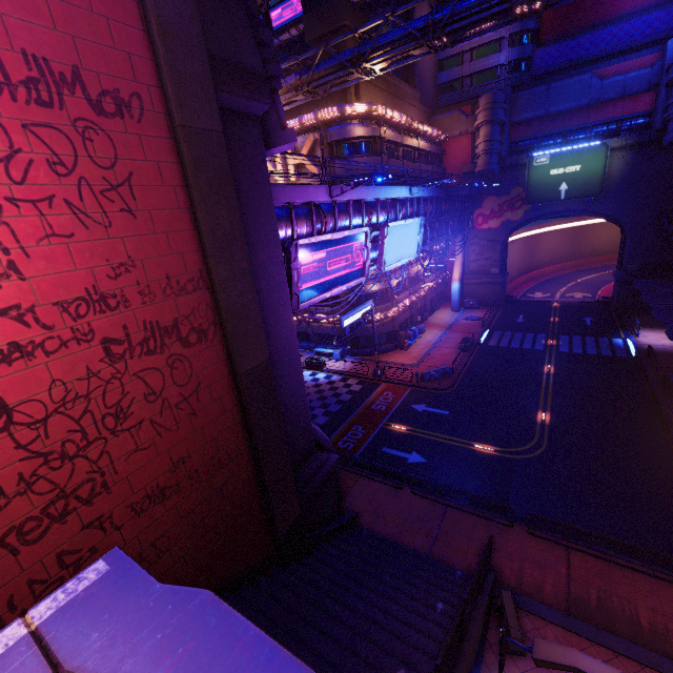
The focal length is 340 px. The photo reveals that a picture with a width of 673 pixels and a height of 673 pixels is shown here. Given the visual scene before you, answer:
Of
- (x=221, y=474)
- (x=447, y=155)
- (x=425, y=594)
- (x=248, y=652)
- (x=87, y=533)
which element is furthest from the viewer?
(x=447, y=155)

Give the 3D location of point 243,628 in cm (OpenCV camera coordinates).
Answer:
(-80, 251, 290)

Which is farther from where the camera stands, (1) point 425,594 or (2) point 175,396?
(1) point 425,594

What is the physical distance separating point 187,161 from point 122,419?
6.00 m

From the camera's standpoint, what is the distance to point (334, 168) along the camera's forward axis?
100ft

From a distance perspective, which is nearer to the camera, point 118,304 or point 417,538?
point 118,304

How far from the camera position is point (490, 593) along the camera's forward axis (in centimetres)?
1238

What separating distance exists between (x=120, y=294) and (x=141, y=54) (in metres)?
5.08

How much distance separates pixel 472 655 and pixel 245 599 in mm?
6698

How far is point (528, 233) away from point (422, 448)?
172 feet

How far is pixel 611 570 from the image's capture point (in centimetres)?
1315

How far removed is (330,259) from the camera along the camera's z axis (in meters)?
16.7

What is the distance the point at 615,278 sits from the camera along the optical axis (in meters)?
39.6

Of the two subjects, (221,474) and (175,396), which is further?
(221,474)

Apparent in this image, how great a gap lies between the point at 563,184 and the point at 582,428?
101ft

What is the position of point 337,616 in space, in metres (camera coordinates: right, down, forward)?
(0.02, 8.33, 10.01)

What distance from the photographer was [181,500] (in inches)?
342

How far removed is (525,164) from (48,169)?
4768cm

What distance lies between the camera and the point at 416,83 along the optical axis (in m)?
42.3

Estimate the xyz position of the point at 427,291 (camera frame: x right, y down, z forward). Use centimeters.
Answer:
(1185, -582, 4384)

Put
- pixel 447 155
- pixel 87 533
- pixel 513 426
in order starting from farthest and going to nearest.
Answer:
pixel 447 155, pixel 513 426, pixel 87 533

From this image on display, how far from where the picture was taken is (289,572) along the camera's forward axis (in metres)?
11.8

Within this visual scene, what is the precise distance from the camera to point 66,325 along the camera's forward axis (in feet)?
20.9
